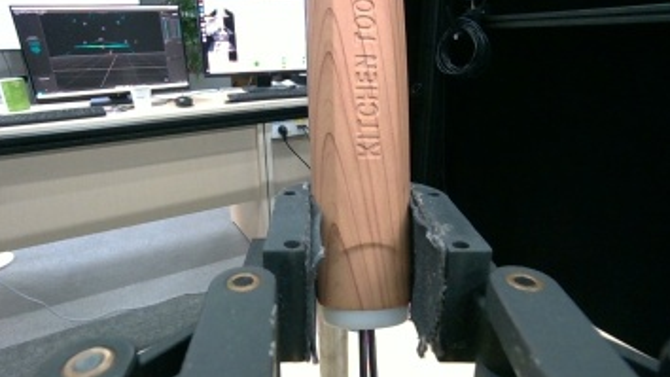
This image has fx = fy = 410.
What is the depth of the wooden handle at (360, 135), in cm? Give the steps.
True span: about 2.3 cm
Endpoints: (311, 137), (408, 135)
Span in pixels = sqrt((408 - 311)^2 + (137 - 135)^2) = 97 px
Depth = focal length * true span / span in pixels = 410 * 2.3 / 97 = 9.7 cm
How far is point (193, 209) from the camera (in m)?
1.690
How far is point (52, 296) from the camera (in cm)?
168.7
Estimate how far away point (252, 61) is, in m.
2.008
